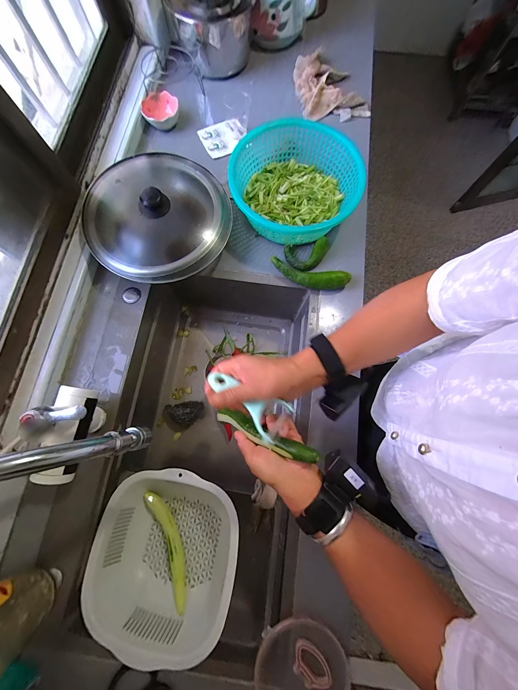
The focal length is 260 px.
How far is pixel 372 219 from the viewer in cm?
152.7

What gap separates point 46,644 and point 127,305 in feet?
1.92

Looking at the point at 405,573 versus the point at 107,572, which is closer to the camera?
the point at 405,573

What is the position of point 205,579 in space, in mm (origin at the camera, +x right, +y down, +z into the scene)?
(-105, 460, 513)

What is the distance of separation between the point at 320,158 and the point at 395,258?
1141 millimetres

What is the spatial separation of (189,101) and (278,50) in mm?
293

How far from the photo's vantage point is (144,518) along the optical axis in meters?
0.56

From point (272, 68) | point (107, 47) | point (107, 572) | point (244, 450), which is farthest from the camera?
point (272, 68)

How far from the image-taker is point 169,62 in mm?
694

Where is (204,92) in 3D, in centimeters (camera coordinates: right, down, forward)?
(-15.2, -71.0, 73.5)

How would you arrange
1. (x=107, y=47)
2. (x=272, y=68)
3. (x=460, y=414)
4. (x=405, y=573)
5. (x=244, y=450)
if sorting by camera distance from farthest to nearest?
(x=272, y=68) → (x=107, y=47) → (x=244, y=450) → (x=405, y=573) → (x=460, y=414)

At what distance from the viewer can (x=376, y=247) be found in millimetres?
1548

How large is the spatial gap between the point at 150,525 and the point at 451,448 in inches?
23.74

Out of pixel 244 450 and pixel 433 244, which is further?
pixel 433 244

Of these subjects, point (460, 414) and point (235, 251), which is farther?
point (235, 251)

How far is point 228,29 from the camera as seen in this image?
65.9cm

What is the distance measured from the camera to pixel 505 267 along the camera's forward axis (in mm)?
232

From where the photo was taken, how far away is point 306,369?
0.33 metres

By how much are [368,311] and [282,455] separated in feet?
0.74

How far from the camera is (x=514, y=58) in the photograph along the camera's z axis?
1.53 m

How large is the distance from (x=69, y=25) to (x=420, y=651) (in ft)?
4.49

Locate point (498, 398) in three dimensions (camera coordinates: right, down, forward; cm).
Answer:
(17.7, 4.0, 19.3)

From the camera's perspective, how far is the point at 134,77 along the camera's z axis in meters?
0.66
